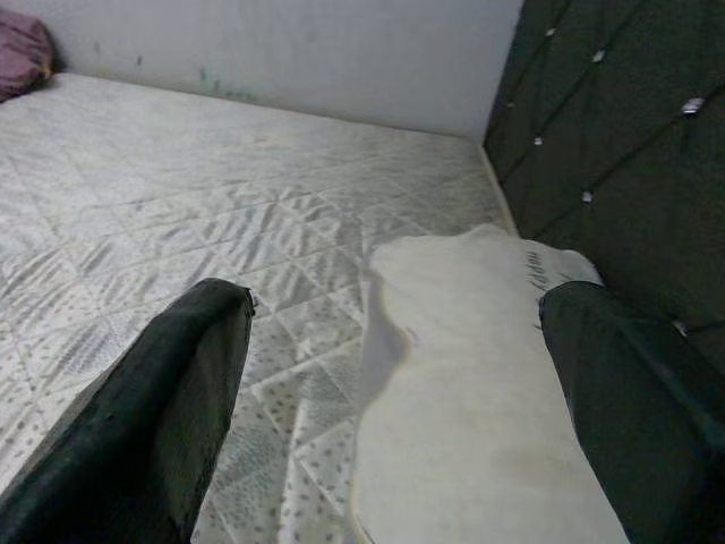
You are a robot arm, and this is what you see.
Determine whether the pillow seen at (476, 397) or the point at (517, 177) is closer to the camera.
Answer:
the pillow seen at (476, 397)
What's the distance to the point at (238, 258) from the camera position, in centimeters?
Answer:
roughly 74.9 centimeters
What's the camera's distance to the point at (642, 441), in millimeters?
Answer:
roughly 70 millimeters
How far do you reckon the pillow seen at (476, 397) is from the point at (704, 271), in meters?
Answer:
roughly 0.263 meters
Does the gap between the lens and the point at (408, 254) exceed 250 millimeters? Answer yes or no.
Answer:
yes
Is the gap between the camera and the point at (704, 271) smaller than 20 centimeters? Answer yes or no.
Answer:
no
